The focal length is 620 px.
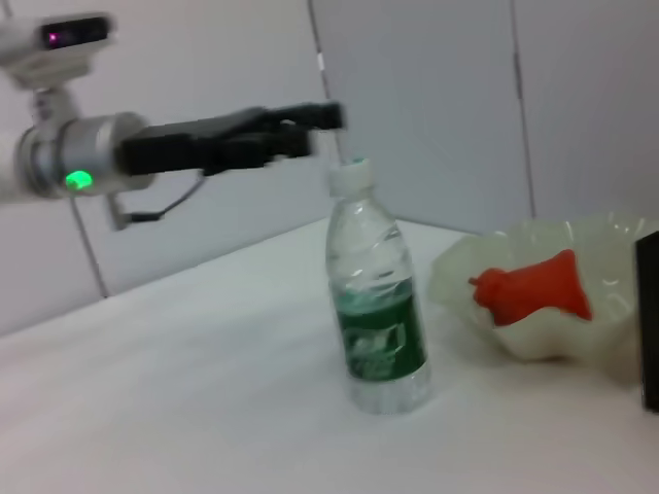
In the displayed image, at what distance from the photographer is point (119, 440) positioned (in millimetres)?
498

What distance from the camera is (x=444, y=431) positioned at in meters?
0.41

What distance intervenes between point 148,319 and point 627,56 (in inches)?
22.63

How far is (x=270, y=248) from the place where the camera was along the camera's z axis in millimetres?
931

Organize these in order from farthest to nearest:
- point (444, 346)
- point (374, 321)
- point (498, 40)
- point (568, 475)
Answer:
point (498, 40)
point (444, 346)
point (374, 321)
point (568, 475)

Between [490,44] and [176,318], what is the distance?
46.3 cm

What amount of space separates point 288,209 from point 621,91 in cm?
56.8

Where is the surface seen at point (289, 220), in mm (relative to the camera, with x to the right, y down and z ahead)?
(-75, -45, 1005)

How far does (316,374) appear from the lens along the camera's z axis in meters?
0.53

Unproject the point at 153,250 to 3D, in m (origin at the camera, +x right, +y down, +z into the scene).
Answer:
(-0.264, 0.003, 0.906)

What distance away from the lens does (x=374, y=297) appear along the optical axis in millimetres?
415

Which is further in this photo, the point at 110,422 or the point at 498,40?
the point at 498,40

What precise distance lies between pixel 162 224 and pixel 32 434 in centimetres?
41.4

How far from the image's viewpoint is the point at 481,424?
1.349ft

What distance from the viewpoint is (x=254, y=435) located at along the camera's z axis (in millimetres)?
459

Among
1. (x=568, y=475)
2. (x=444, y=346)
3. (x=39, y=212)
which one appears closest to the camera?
(x=568, y=475)

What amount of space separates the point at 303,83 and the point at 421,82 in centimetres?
25.9

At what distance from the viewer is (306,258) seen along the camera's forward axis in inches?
33.33

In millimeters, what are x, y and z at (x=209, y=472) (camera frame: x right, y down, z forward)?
(-87, 154, 429)

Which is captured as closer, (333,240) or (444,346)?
(333,240)

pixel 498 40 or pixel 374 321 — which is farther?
pixel 498 40

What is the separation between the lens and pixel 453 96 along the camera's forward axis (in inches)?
28.68

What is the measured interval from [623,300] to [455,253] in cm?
14.1
